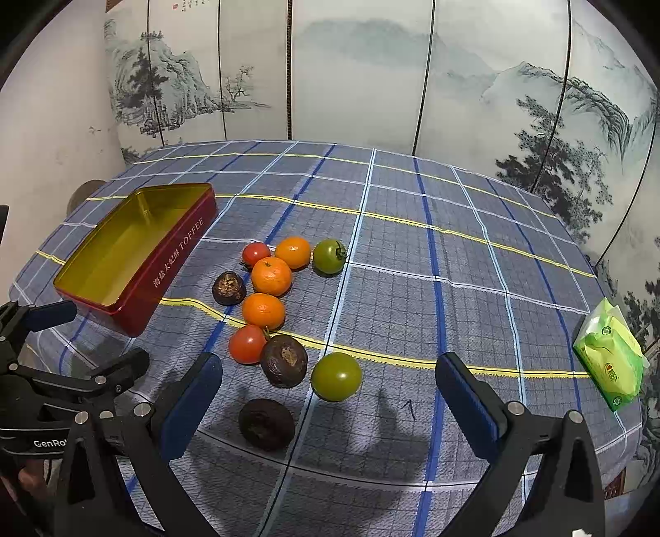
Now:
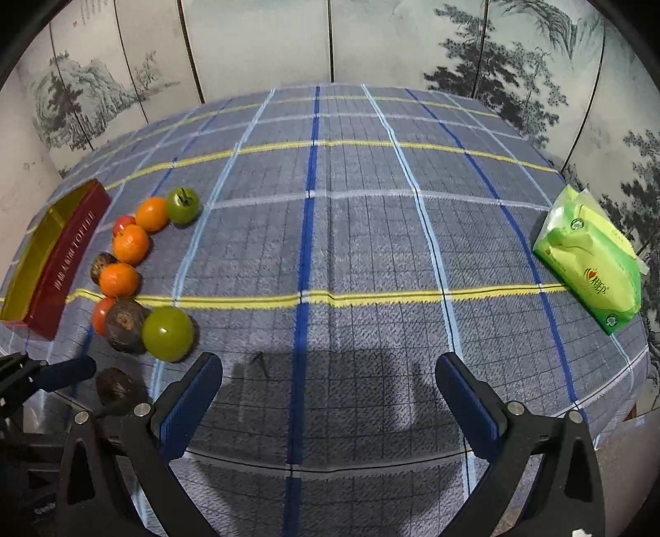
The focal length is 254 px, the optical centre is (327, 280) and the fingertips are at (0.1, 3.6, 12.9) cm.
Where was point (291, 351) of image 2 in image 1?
[433, 401]
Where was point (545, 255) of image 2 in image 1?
[580, 351]
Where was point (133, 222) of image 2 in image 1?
[273, 254]
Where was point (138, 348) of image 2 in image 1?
[293, 382]
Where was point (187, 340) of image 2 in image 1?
[359, 384]
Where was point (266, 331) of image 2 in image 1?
[414, 384]
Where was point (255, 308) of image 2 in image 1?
[405, 366]
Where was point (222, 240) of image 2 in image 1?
[368, 300]
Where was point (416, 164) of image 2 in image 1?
[504, 266]
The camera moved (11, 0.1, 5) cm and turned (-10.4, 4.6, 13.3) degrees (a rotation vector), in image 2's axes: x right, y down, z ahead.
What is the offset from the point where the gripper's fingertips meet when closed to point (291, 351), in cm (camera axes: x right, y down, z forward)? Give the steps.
Same point in image 1: (433, 401)
Lens distortion: too large to triangulate
Estimated depth ≈ 14.9 cm
Right of the camera ≈ -2.2 cm
Down from the camera ≈ 4.3 cm
From the fingertips = (right, down, depth) - fingertips = (-2.2, 4.3, 14.9) - (0.1, 3.6, 12.9) = (-2.3, 0.7, 2.0) cm
Is that point where the fingertips would close? no
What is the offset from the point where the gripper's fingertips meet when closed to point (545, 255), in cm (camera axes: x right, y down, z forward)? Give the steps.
Same point in image 1: (580, 351)
Lens distortion: too large to triangulate
Estimated depth ≈ 16.9 cm
Right of the camera ≈ 20.0 cm
Down from the camera ≈ -2.3 cm
From the fingertips = (right, down, depth) - fingertips = (20.0, -2.3, 16.9) - (0.1, 3.6, 12.9) = (19.9, -5.9, 4.0) cm
Is that point where the fingertips would close? no
